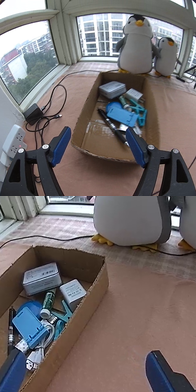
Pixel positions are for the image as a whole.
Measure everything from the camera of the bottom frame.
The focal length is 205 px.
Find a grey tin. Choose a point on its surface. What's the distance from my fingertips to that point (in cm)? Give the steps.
Where the fingertips would meet: at (86, 355), depth ≈ 12.9 cm
Grey tin: at (41, 279), depth ≈ 34.0 cm
Ahead = object depth - fingertip depth = 34.0 - 12.9 = 21.1 cm
Right of the fingertips ≈ -7.5 cm
Down from the fingertips ≈ -7.0 cm
Total distance = √(ahead² + right² + down²) = √(21.1² + (-7.5)² + (-7.0)²) = 23.5 cm
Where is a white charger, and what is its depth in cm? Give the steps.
Position in the image: (72, 291)
Edge pixels: (64, 301), (83, 287)
Size in the image = √((83 - 64)² + (301 - 287)²) = 24 px
True size ≈ 3.9 cm
Depth = focal length · true size / size in the image = 205 · 3.9 / 24 = 33.3 cm
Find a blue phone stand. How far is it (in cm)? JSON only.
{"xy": [27, 326], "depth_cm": 30.9}
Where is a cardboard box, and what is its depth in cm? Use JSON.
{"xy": [93, 298], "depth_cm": 30.7}
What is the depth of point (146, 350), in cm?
27.6
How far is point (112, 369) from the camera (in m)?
0.267
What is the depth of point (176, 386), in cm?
7.7
